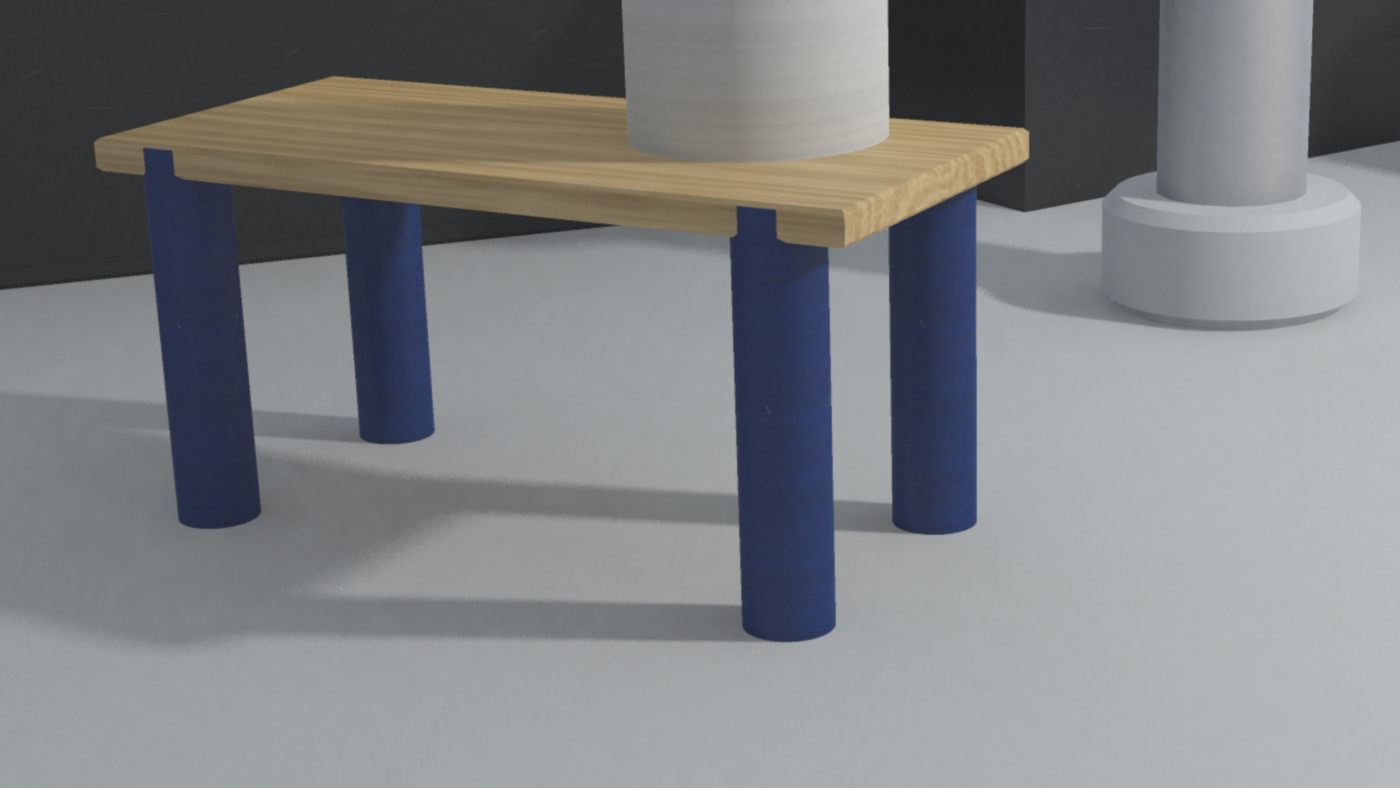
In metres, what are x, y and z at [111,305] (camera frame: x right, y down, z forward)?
(-0.194, -0.029, 0.829)

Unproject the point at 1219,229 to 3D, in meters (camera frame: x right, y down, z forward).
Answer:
(0.154, -0.049, 0.743)

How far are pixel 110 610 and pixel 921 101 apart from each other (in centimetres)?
46.9

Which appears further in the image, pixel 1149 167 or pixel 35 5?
pixel 1149 167

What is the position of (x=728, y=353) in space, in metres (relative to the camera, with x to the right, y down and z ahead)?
(0.009, -0.012, 0.749)

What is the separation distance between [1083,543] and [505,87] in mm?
358

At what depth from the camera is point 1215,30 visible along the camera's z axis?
29.22 inches

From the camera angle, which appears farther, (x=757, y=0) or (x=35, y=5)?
(x=35, y=5)

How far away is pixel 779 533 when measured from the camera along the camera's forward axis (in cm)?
52.9

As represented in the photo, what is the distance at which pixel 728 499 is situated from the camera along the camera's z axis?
0.624 meters

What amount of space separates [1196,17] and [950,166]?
23.3cm

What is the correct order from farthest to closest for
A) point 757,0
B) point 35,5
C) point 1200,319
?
1. point 35,5
2. point 1200,319
3. point 757,0

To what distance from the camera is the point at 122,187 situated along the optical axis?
849mm

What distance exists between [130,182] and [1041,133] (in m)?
0.322

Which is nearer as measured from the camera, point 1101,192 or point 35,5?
point 35,5

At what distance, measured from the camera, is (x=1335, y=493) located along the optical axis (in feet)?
2.011

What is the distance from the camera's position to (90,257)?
2.811ft

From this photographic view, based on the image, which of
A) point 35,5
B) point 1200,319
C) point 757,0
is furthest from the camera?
point 35,5

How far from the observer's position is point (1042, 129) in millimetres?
906

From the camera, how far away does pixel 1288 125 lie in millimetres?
752

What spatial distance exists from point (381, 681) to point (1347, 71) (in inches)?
23.20

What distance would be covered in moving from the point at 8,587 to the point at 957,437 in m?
0.224

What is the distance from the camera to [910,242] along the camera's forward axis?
1.890ft
